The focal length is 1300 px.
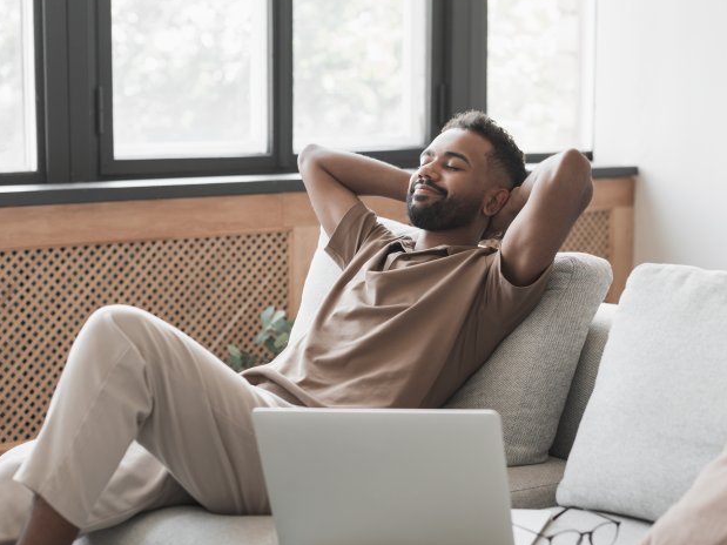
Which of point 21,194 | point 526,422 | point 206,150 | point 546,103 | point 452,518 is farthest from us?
point 546,103

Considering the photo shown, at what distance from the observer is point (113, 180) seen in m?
3.98

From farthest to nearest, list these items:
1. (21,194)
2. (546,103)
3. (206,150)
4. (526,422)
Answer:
(546,103) > (206,150) > (21,194) > (526,422)

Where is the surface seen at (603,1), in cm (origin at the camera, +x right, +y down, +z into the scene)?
(93, -105, 505)

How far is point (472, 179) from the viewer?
272 cm

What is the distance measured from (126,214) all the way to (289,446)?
196 centimetres

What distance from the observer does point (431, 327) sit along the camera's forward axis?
2.46m

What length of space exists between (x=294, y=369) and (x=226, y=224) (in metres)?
1.43

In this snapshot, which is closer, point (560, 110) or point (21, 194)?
point (21, 194)

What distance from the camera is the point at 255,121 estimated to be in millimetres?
4337

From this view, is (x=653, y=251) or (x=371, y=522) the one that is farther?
(x=653, y=251)

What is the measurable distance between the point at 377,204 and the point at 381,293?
1605mm

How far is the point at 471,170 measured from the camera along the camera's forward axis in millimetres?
2723

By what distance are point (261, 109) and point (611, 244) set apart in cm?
149

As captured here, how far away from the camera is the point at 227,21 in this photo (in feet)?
13.9

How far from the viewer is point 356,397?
2.41 meters

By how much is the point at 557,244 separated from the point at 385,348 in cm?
38

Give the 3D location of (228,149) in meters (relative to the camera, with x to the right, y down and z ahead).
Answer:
(-0.44, -0.40, 4.29)

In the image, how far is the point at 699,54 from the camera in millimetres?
4683

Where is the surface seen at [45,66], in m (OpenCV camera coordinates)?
(-0.92, -0.60, 3.81)

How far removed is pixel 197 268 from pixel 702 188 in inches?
76.7

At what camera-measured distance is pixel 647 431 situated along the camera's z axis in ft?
6.81

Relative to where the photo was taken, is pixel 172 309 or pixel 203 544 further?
pixel 172 309
